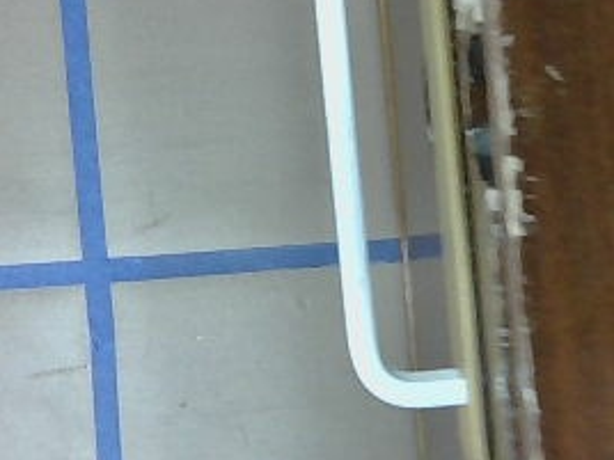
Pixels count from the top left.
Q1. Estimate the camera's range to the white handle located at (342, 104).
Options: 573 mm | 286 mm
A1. 286 mm

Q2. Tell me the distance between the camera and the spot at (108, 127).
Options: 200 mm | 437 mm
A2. 437 mm

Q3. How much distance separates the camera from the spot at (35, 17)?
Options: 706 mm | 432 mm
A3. 432 mm

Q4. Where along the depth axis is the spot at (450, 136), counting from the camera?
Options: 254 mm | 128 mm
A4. 254 mm

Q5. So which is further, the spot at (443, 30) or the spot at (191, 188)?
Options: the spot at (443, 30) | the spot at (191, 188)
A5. the spot at (191, 188)

